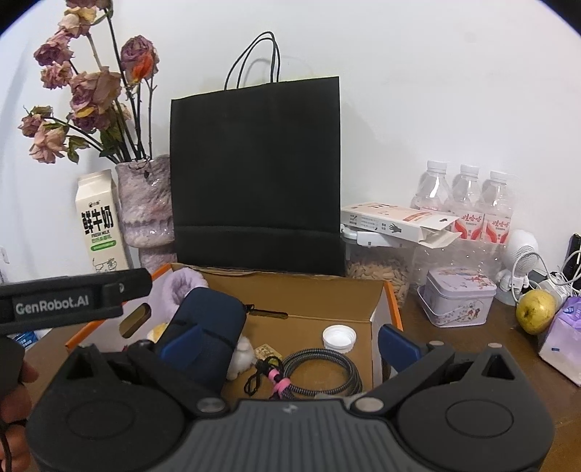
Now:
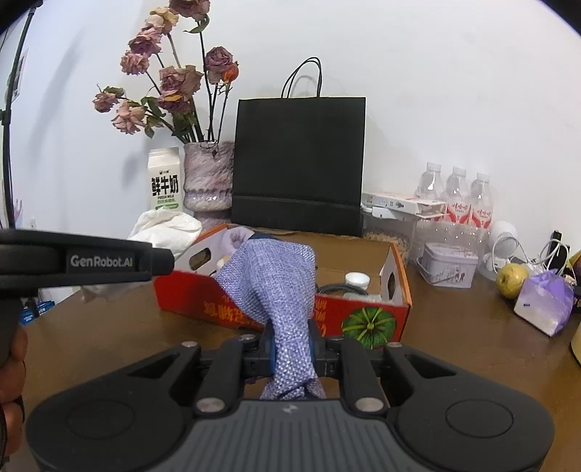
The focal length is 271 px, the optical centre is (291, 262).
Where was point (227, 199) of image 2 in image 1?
[169, 231]
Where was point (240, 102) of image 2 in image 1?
[173, 102]
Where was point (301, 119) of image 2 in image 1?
[251, 116]
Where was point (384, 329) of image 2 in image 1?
hidden
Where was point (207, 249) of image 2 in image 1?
[146, 305]
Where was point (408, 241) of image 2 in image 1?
[407, 271]
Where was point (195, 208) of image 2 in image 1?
[134, 244]
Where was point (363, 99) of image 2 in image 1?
[336, 79]
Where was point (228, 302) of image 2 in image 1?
hidden
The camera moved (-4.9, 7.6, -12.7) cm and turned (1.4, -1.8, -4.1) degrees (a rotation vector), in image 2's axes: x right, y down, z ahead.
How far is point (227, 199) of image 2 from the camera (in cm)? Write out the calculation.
In image 1: (169, 231)
Lens distortion: too large to triangulate
Estimated depth ≈ 54.5 cm
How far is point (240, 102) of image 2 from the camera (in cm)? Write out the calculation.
In image 1: (173, 102)
Lens distortion: too large to triangulate
Estimated depth ≈ 46.4 cm
